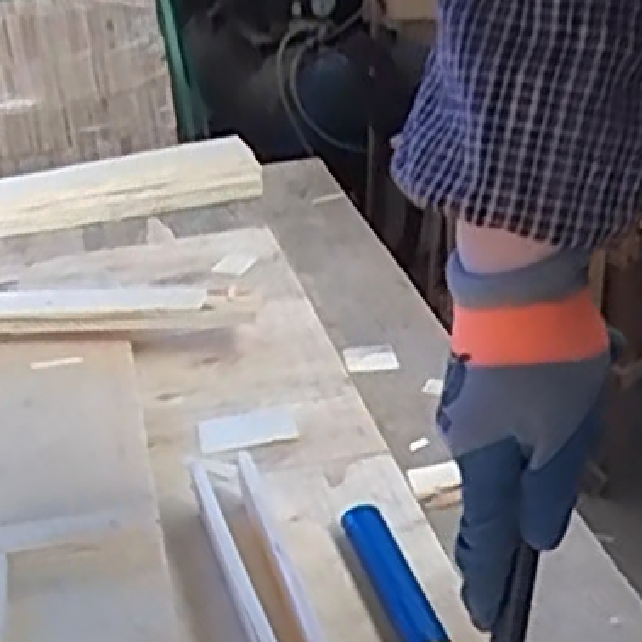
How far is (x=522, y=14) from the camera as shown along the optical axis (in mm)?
413

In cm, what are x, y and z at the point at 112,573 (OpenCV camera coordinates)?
(-15.2, 18.4, 74.7)

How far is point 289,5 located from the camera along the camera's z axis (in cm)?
278.8

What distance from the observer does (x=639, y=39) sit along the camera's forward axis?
0.412 meters

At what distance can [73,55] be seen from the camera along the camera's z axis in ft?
6.964

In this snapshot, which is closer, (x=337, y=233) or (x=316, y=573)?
(x=316, y=573)

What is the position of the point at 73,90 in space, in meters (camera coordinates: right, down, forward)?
(-0.503, -0.465, 2.160)

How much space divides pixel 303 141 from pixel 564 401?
2279 mm

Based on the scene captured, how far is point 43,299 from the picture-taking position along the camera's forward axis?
1.081 m

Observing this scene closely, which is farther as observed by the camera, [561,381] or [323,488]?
[323,488]

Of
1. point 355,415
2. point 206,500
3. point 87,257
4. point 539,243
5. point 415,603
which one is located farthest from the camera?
point 87,257

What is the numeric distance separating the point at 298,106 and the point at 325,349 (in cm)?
168.9

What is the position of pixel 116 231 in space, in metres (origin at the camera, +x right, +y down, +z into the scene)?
(-0.274, -0.119, 1.411)

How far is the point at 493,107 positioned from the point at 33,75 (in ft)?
6.050

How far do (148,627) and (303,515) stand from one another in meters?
0.185

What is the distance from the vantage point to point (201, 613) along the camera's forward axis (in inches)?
30.04

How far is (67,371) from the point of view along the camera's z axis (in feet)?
3.372

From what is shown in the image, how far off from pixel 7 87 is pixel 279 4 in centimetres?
95.2

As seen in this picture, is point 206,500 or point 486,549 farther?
point 206,500

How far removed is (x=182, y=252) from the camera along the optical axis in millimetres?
1325

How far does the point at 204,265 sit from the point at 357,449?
424 millimetres

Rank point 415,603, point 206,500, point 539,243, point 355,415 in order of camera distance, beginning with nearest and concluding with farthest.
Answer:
point 539,243 → point 415,603 → point 206,500 → point 355,415

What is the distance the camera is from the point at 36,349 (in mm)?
1051
